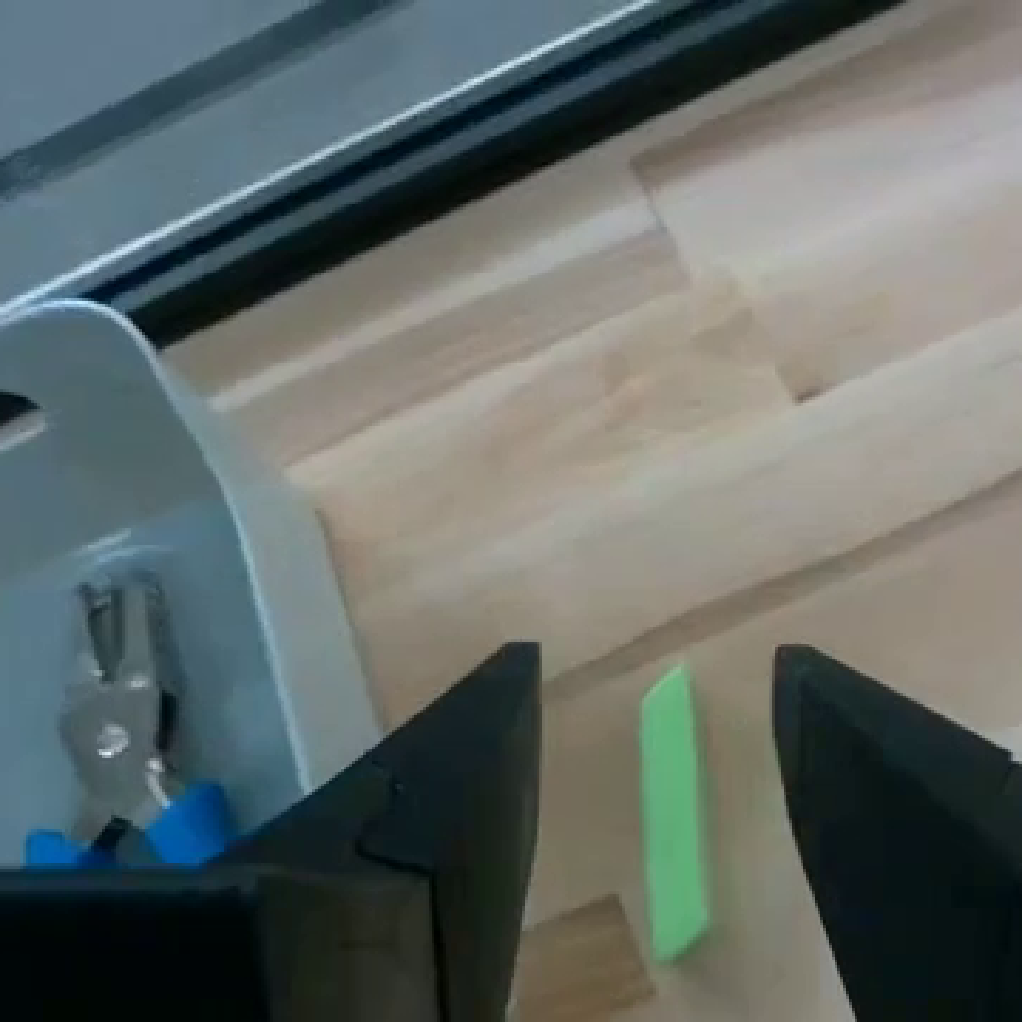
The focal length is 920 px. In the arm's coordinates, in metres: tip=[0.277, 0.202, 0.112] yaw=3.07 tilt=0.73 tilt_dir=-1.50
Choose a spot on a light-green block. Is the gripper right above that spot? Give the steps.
Light-green block: at (671, 810)
Spot straight below the gripper: (676, 767)
Gap right in the picture: about -0.001 m
Gap up in the picture: about -0.008 m
Picture right, in the arm's axes = (cos(yaw), sin(yaw)) = (cos(3.07), sin(3.07)) = (-0.997, 0.072)
Picture up, in the arm's axes = (-sin(yaw), cos(yaw)) = (-0.072, -0.997)
Move = gap right * picture right + gap up * picture up = -0.001 * (-0.997, 0.072) + (-0.008) * (-0.072, -0.997) = (0.002, 0.008) m
New position = tip + move = (0.277, 0.202) + (0.002, 0.008) = (0.279, 0.210) m
Length of the move = sqrt(0.002^2 + 0.008^2) = 0.008 m
Lined up (within 0.02 m)? 0.008 < 0.02, so yes
